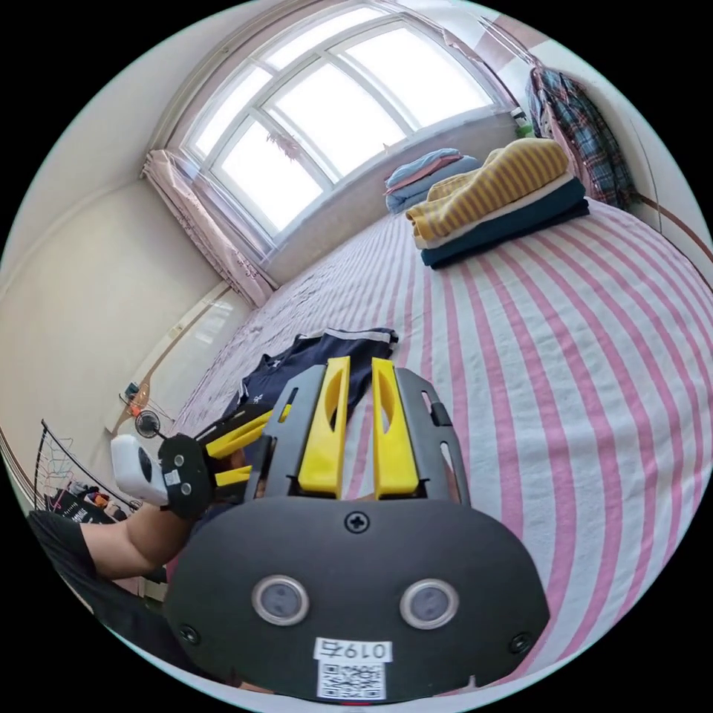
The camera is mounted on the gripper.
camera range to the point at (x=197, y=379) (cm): 203
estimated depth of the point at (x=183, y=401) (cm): 182
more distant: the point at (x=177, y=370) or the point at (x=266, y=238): point at (x=266, y=238)
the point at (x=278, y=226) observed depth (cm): 254
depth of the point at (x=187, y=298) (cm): 219
